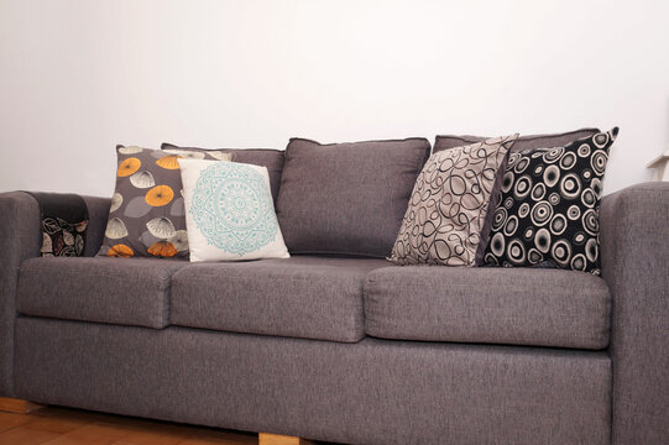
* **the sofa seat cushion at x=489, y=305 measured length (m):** 0.7
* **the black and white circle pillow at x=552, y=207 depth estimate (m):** 2.3
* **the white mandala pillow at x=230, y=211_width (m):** 0.4
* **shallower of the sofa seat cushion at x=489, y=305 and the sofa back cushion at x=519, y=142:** sofa seat cushion
